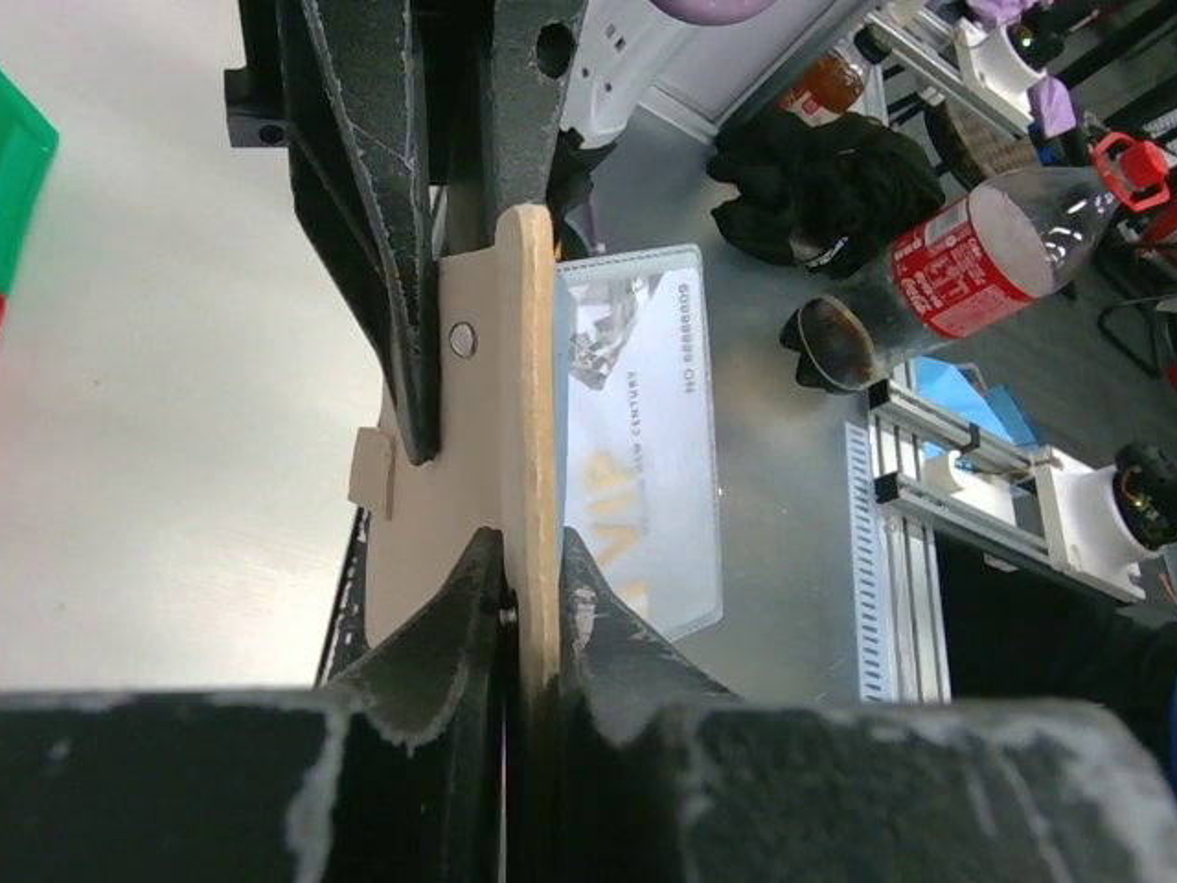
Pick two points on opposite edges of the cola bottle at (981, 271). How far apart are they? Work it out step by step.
Real span ≈ 10.1 cm
Edge pixels: (947, 206), (1005, 314)
Apparent span = √((1005 - 947)² + (314 - 206)²) = 123 px
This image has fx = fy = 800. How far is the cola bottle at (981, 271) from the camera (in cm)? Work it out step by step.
Depth = focal length · real span / apparent span = 800 · 10.1 / 123 = 65.7 cm
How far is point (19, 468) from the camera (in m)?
0.44
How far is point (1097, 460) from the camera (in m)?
2.95
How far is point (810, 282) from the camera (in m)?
0.88
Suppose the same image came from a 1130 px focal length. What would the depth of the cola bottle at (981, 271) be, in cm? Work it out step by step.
Depth = focal length · real span / apparent span = 1130 · 10.1 / 123 = 92.8 cm
